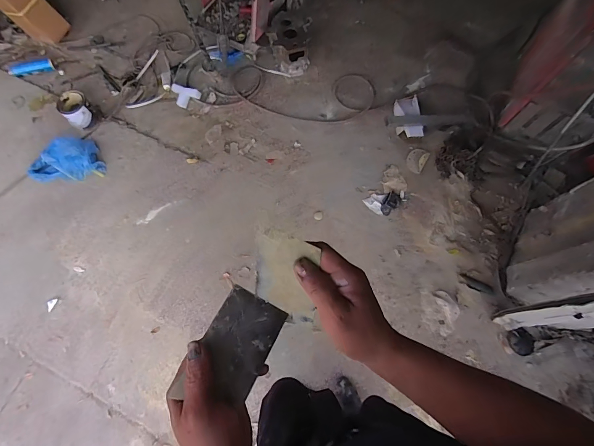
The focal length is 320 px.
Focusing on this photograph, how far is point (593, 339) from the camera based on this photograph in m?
1.35

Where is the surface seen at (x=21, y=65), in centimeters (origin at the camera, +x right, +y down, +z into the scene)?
(-169.2, -96.8, 196.2)

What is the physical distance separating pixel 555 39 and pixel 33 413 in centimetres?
269.5

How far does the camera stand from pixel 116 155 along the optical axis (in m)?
1.73

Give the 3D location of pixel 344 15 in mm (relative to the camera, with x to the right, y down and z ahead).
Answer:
(302, -1303, 2008)

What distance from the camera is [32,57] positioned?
1.98 m

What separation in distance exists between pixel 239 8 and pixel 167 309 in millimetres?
1741

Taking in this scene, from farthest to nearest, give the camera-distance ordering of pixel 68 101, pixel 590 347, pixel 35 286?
pixel 68 101 → pixel 35 286 → pixel 590 347

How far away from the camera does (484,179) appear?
160.6 centimetres

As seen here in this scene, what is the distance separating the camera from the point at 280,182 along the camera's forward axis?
166.6cm

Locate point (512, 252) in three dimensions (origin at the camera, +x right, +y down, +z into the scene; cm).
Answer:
(98.6, 13.5, 145.9)

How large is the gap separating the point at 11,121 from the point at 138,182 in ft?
2.93

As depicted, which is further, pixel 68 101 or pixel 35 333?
pixel 68 101

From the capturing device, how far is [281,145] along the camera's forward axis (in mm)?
1738

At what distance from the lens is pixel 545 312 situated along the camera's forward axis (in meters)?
1.15

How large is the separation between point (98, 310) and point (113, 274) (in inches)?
6.86

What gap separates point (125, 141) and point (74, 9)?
1.10m

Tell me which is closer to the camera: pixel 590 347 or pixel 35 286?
pixel 590 347

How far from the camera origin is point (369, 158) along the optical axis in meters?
1.67

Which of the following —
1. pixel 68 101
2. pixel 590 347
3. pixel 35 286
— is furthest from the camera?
pixel 68 101

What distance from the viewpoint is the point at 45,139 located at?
182.5cm

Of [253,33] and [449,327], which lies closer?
[449,327]

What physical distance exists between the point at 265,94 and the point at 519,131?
4.450 ft
